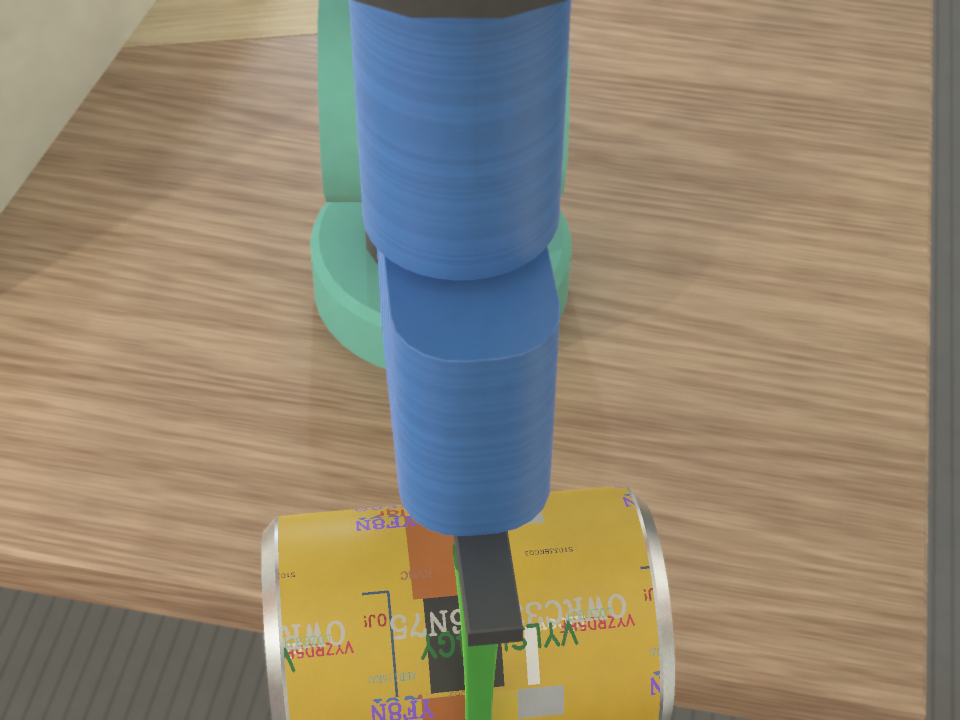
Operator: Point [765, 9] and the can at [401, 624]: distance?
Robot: 58.6 centimetres
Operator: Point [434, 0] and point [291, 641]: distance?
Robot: 21.3 centimetres
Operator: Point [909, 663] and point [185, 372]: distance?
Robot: 33.4 centimetres
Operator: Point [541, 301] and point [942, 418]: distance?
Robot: 135.9 centimetres
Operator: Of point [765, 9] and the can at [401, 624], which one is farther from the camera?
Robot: The farther one is point [765, 9].
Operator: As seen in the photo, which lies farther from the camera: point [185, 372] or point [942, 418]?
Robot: Point [942, 418] is farther.
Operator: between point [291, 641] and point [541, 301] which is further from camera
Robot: Point [291, 641].
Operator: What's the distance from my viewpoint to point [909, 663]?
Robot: Close to 64.6 centimetres.
